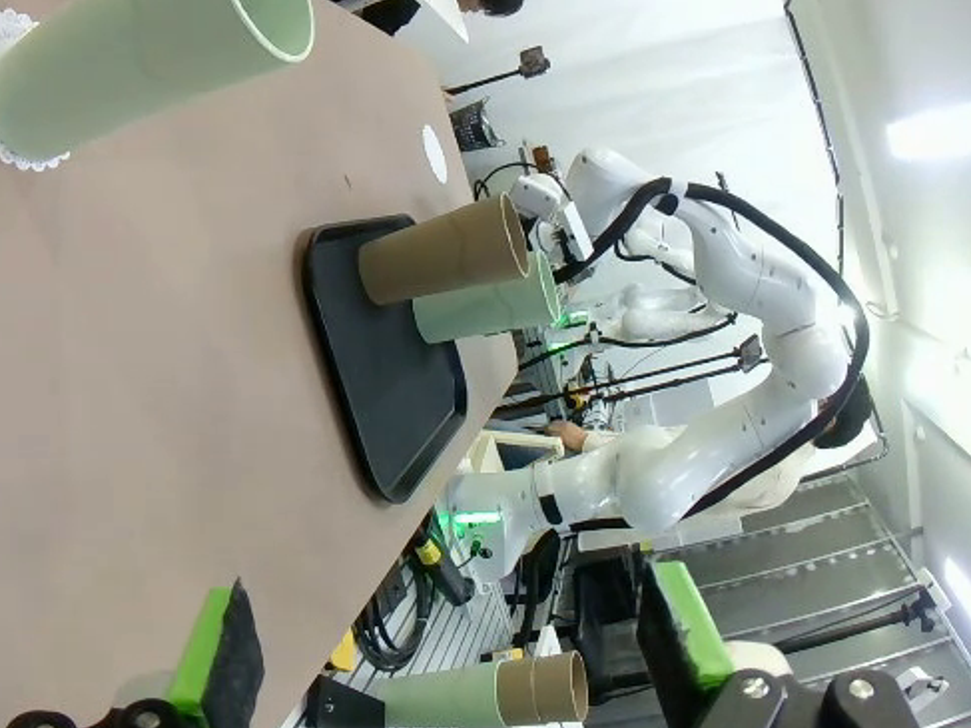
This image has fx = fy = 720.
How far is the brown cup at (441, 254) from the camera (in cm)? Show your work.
Real size ≈ 7.1 cm
Edges: (432, 219), (450, 290)
Size in the image = √((450 − 432)² + (290 − 219)²) = 73 px
Depth = focal length × real size ÷ size in the image = 720 × 7.1 ÷ 73 = 70.0 cm
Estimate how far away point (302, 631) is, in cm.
47.0
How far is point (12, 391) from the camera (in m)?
0.292
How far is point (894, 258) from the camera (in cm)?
339.5
